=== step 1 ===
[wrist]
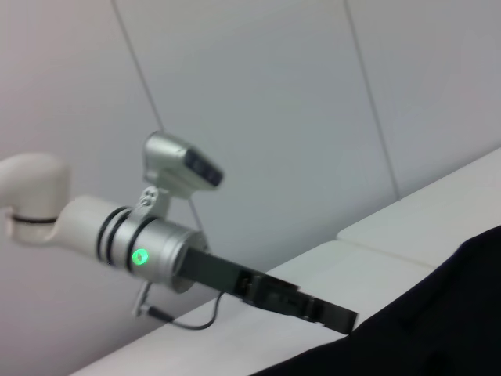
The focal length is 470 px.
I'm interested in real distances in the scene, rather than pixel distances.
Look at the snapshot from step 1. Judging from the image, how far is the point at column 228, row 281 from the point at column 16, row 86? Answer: approx. 49.6 cm
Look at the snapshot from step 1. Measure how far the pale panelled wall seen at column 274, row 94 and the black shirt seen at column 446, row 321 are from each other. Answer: approx. 49.1 cm
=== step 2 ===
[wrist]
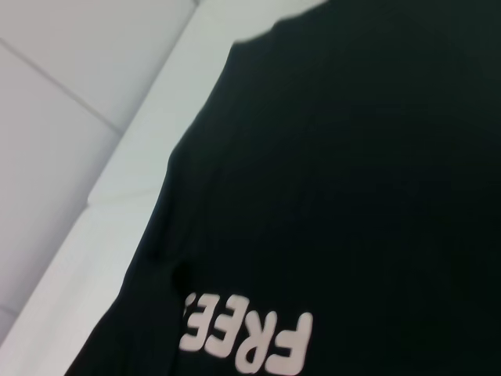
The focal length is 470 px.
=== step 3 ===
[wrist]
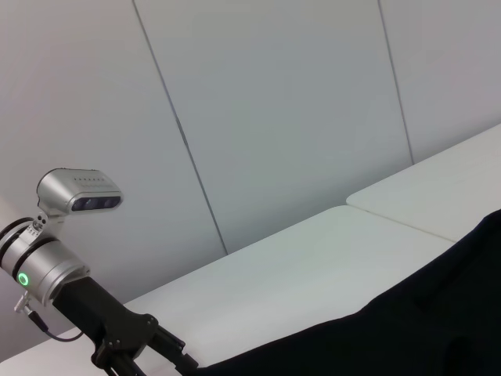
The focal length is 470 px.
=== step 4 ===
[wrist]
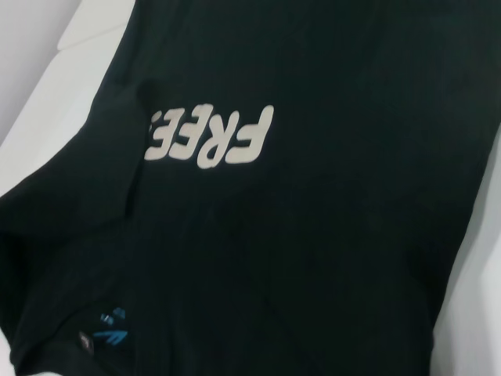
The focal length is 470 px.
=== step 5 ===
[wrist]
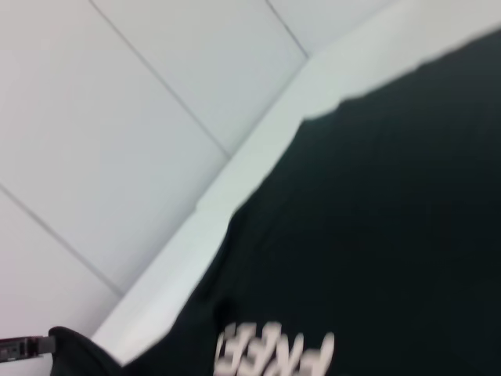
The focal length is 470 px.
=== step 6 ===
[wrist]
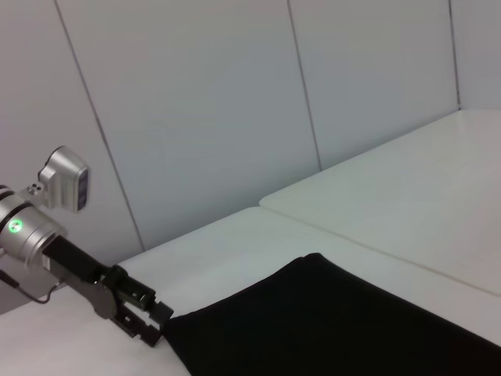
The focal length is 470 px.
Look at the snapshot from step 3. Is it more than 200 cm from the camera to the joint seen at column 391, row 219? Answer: no
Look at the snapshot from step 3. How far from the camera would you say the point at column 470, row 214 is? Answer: approx. 64.1 cm
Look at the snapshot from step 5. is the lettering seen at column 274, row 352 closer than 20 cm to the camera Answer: no
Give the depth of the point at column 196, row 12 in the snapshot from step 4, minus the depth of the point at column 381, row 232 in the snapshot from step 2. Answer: 15.6 cm
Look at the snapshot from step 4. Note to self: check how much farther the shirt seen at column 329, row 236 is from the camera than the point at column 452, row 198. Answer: approx. 3.5 cm
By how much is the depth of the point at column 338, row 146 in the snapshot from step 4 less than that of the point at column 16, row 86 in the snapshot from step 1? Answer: 41.7 cm
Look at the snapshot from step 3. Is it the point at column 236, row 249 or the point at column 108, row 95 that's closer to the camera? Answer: the point at column 108, row 95
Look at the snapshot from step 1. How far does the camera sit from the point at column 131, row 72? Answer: approx. 76.1 cm
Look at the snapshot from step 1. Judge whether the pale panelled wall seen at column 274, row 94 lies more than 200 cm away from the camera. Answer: no
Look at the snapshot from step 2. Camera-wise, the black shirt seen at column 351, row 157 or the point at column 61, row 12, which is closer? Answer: the black shirt seen at column 351, row 157
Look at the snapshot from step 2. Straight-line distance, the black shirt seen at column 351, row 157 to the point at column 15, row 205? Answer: approx. 64.3 cm
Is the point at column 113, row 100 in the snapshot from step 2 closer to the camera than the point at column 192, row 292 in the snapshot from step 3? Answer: no
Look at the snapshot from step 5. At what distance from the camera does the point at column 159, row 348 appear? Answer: approx. 59.7 cm
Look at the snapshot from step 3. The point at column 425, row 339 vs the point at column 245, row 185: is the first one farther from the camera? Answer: no
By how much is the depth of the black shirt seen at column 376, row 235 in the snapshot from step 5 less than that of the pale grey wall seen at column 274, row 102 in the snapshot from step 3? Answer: 33.6 cm
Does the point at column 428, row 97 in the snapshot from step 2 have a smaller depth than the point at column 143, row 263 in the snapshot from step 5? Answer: yes
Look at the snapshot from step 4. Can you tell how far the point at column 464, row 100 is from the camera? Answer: approx. 25.0 cm
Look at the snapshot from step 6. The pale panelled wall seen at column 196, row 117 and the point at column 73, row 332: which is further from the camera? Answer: the pale panelled wall seen at column 196, row 117
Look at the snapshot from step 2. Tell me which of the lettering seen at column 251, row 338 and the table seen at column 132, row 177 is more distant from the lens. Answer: the table
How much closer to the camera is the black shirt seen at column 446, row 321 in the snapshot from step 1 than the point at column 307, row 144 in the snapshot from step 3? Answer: 33.2 cm
